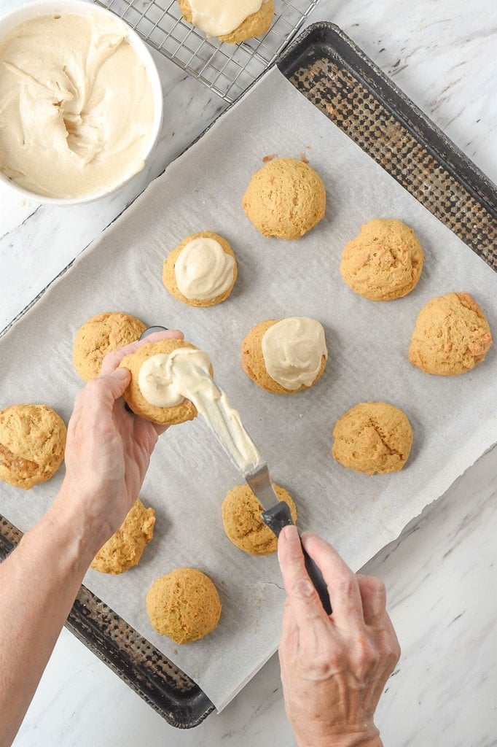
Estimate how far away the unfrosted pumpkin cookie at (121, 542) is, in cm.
110.5
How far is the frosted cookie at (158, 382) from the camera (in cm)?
98.6
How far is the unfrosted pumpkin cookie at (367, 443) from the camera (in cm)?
110.8
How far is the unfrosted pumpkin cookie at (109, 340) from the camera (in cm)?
111.1
